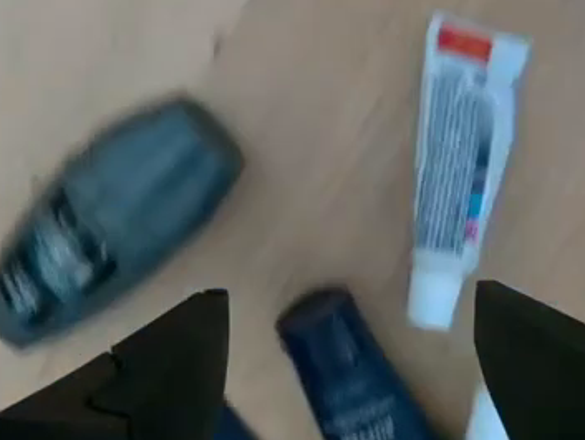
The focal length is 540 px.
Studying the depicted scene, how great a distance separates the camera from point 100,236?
0.536 ft

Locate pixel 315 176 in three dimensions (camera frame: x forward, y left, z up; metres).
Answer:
(0.192, -0.008, 0.015)

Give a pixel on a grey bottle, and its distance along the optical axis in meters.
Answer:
(106, 220), 0.162 meters

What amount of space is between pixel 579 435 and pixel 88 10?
0.195 meters

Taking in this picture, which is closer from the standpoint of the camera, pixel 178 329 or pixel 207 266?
pixel 178 329

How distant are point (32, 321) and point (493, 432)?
16.2 centimetres

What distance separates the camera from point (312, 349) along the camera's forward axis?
17.9 centimetres

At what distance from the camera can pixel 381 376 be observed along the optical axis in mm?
181

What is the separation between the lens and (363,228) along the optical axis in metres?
0.193

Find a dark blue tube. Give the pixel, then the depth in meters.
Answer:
(355, 396), 0.179 meters

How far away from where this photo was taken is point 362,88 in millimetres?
187

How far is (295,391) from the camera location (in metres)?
0.203

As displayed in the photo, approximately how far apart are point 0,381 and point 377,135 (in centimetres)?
17.5

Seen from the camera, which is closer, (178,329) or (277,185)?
(178,329)

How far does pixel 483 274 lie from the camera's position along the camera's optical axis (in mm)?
191

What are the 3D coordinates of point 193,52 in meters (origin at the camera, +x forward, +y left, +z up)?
(0.191, 0.036, 0.060)

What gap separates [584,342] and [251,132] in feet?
0.452

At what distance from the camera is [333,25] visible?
0.185 m

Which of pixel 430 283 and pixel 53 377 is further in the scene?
pixel 53 377
